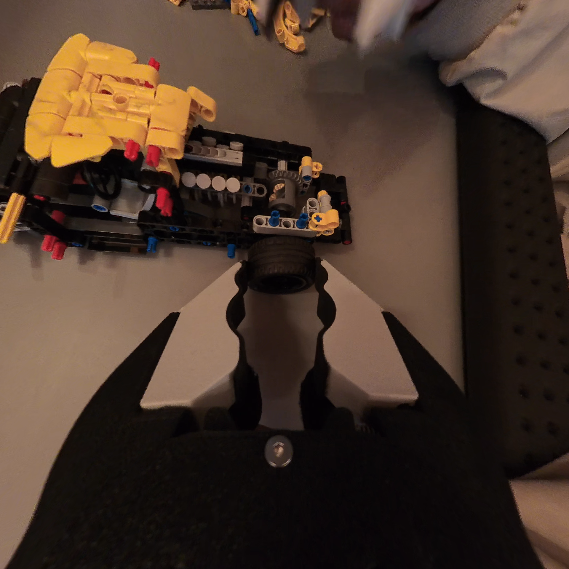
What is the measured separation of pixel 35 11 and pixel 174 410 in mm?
315

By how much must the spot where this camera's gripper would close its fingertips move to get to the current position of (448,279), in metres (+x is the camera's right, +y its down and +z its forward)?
(0.140, 0.010, 0.050)

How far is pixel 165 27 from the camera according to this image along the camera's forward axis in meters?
0.204

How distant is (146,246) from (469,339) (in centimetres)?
23.9

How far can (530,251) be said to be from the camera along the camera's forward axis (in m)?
0.199

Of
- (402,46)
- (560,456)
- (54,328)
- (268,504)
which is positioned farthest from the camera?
(402,46)

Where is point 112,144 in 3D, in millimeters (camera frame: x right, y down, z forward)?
(-71, -58, 98)

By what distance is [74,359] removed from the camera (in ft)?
0.446

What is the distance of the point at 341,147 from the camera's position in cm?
21.2

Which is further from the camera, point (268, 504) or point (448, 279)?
point (448, 279)

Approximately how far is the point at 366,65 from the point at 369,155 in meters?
0.109

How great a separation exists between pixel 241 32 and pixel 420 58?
0.197 metres

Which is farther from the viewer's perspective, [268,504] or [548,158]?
[548,158]

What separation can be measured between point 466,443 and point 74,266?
20.0 centimetres

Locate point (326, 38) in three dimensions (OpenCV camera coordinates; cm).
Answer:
(4.2, -24.9, 24.1)

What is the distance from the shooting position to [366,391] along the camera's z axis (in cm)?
6.5

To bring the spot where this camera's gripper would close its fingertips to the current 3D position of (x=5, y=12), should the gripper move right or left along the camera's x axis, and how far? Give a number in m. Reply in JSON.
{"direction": "left", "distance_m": 0.208}

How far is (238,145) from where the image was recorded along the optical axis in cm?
14.9

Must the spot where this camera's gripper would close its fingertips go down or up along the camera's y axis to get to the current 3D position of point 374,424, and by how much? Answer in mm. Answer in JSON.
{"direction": "down", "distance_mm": 51}

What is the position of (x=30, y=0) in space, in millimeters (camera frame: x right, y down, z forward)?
(-196, -219, 184)

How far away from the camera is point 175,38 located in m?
0.203

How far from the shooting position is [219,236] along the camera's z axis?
14.8cm

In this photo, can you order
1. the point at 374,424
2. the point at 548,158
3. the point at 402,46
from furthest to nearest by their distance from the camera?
1. the point at 402,46
2. the point at 548,158
3. the point at 374,424

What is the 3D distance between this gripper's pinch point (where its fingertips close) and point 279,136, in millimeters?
121

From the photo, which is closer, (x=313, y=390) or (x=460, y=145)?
(x=313, y=390)

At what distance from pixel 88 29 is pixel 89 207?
17.2cm

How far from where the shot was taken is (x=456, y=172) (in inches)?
9.22
